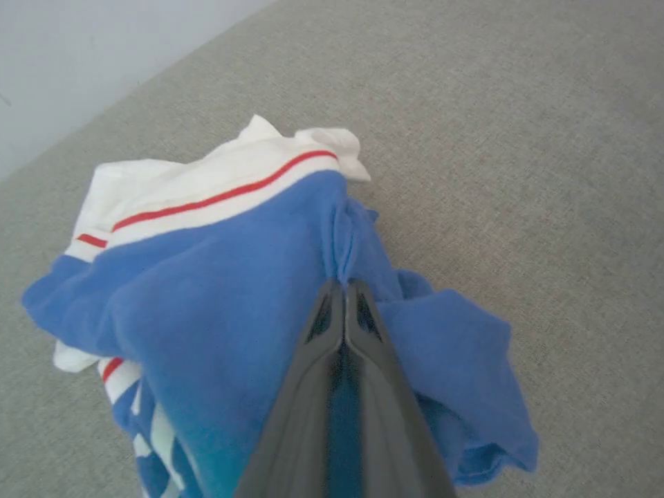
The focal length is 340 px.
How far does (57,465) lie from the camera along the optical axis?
0.514ft

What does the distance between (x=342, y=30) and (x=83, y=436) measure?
1.061 ft

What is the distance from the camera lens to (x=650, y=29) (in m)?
0.237

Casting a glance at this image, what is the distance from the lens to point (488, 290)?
167 mm

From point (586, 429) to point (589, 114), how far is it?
19.0 cm

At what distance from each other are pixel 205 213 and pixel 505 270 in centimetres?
14.6

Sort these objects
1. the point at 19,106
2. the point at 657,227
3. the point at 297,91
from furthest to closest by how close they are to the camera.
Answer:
the point at 19,106 > the point at 297,91 > the point at 657,227

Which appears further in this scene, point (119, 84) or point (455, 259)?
point (119, 84)

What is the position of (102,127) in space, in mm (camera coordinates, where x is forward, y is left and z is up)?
(272, 179, 95)

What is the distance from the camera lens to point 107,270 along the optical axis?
145mm

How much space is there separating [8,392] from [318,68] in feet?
0.902

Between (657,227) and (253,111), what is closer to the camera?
(657,227)

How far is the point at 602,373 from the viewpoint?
0.148m

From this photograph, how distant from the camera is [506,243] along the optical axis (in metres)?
0.176

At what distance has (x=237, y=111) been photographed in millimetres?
250

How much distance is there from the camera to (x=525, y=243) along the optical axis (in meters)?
0.176

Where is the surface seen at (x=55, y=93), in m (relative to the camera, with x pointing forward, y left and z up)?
(0.372, 0.299, 0.168)

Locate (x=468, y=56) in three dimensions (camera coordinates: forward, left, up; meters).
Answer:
(0.245, -0.103, 0.145)

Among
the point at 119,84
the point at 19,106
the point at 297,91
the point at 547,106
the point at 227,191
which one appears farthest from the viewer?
the point at 119,84

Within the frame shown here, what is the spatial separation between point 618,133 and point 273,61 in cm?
25.5

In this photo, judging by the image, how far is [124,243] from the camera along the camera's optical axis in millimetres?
149

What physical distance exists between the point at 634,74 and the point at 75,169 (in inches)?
16.06

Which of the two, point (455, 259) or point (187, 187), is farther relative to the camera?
point (455, 259)
